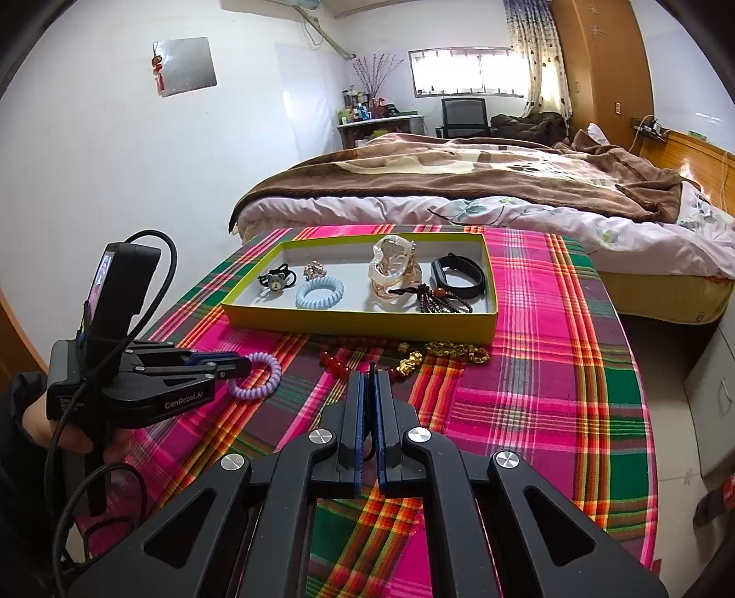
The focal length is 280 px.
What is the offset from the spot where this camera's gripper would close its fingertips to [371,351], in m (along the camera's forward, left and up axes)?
(0.114, -0.004, 0.000)

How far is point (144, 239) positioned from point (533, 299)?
59.36 inches

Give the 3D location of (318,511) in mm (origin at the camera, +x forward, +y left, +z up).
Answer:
(140, 29, -124)

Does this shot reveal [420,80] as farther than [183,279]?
Yes

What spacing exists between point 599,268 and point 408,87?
106.92 inches

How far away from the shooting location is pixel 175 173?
111.3cm

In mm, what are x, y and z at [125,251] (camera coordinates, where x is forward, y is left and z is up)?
(108, 127, 30)

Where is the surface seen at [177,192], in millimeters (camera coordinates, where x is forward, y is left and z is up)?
(1156, 994, 616)

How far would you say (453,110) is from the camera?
2.105m

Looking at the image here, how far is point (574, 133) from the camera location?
159.3cm

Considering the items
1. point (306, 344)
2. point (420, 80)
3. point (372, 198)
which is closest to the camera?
point (306, 344)

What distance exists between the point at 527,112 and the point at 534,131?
345 mm

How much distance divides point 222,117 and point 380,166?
3.714 ft

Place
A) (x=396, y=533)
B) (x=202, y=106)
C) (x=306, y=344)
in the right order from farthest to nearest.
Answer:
(x=202, y=106)
(x=306, y=344)
(x=396, y=533)

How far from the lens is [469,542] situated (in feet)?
0.123

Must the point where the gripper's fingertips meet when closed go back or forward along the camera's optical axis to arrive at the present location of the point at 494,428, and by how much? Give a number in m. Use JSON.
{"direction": "forward", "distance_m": 0.036}

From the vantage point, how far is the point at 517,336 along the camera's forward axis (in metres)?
0.224

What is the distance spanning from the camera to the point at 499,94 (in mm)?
1885

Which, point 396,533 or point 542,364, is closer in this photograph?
point 396,533

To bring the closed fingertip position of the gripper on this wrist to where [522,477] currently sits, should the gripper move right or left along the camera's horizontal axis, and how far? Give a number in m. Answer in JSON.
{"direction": "right", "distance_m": 0.037}

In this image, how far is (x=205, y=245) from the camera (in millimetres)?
1400

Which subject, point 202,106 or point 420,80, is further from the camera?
point 420,80

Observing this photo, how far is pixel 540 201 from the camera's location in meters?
0.620

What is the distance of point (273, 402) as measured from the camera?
0.705ft

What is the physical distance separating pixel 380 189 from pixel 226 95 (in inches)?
54.83

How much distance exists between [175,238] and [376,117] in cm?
220.9

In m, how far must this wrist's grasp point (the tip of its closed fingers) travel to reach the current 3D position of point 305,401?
0.102
